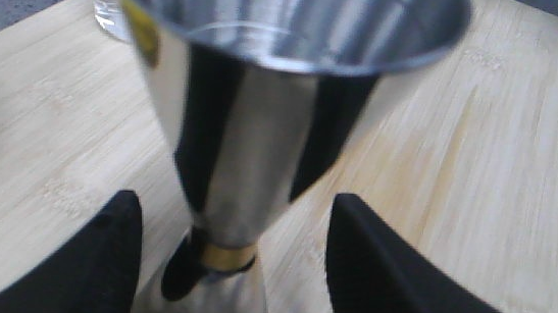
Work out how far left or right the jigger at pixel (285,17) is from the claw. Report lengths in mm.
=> right 8mm
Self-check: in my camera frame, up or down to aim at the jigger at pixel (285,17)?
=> up
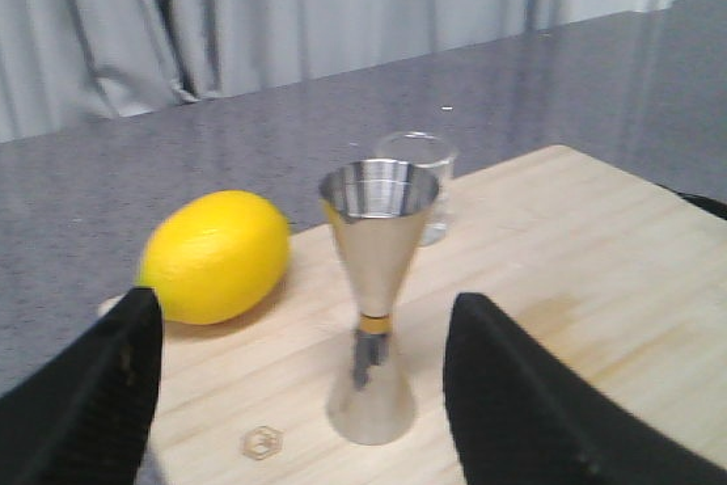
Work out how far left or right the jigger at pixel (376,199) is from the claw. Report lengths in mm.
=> right 30mm
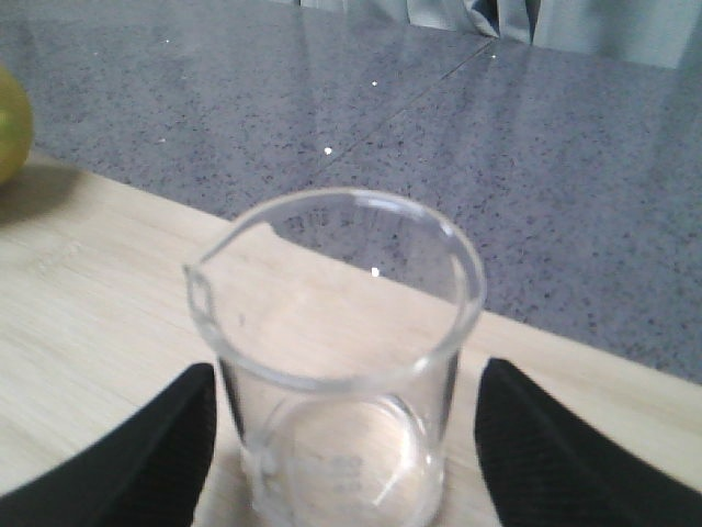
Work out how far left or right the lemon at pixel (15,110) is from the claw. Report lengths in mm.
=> left 123mm
